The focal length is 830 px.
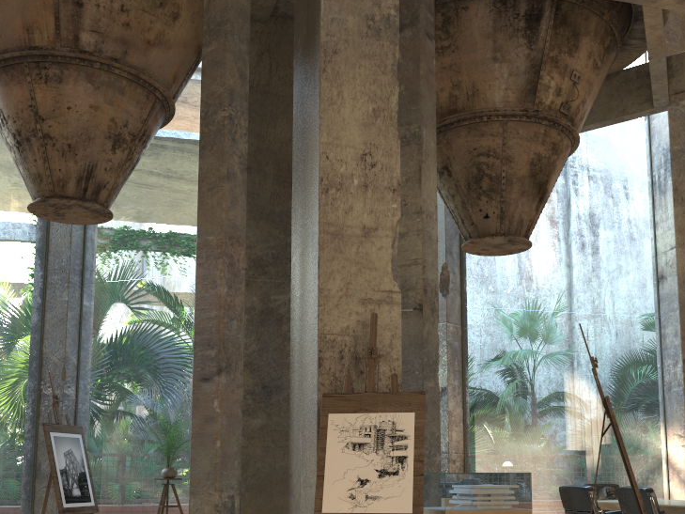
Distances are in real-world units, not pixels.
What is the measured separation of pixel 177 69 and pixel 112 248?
3765cm

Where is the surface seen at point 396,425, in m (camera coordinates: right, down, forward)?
(0.35, 1.09, 5.26)

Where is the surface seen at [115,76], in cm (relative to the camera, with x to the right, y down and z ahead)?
(-218, -171, 831)

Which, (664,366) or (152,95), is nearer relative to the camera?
(152,95)

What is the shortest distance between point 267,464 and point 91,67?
454cm

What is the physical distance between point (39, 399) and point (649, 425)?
46.7m

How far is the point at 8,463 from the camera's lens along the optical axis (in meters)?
35.7

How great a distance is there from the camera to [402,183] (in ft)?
26.4

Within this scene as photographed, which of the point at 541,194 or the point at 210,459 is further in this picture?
the point at 541,194

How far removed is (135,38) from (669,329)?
906cm

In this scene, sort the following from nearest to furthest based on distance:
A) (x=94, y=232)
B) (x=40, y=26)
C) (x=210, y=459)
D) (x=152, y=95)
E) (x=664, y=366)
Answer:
(x=210, y=459)
(x=40, y=26)
(x=152, y=95)
(x=664, y=366)
(x=94, y=232)

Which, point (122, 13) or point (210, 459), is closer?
point (210, 459)

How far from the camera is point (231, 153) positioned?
7586 millimetres

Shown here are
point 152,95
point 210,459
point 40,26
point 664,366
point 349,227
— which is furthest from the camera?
point 664,366

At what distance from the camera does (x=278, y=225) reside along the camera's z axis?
31.8 feet

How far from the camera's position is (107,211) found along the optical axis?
8.62 m

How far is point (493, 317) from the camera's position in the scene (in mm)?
52505

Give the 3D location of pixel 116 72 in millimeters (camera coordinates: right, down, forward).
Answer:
(-2168, -1745, 8296)

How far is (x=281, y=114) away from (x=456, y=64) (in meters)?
2.16

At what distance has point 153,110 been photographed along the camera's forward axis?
8779 millimetres

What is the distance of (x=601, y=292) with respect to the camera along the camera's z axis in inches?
2194

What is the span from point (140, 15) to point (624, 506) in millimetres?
6593

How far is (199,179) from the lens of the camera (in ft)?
25.0
